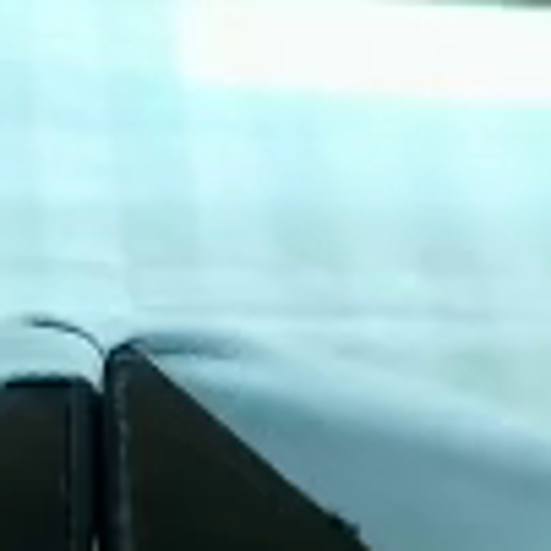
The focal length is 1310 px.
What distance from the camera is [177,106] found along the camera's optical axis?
0.672 m

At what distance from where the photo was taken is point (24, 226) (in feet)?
2.017

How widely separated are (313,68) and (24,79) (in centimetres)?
16.1

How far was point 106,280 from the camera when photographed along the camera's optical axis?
61.7 cm

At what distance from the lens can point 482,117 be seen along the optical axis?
2.423 feet

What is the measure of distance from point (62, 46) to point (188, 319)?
0.523 ft

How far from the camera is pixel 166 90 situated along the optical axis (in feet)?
2.212

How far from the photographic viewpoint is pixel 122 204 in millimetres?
638

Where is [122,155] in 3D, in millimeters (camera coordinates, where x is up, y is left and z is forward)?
(60, 76, 649)

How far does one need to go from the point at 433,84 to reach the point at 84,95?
20.1cm

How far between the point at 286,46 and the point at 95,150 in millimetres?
133

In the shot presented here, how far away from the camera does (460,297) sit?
0.682m

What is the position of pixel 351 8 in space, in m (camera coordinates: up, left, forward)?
(0.151, -0.043, 0.742)

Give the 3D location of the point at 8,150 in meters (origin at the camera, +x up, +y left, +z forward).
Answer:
(0.061, 0.130, 0.628)

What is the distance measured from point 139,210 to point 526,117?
9.41 inches

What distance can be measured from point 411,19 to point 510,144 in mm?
91

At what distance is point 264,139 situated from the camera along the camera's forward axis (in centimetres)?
68.3

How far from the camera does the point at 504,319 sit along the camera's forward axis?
68.6cm
